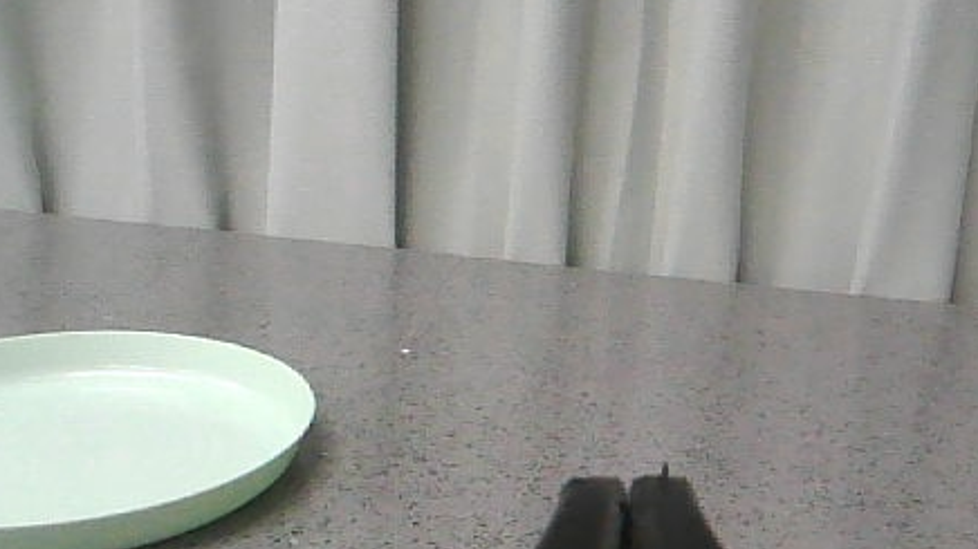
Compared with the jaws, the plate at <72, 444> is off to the left.
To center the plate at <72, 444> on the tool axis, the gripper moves 21.7 centimetres to the left and 15.3 centimetres down.
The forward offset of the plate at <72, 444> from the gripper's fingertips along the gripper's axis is 28.7 centimetres.
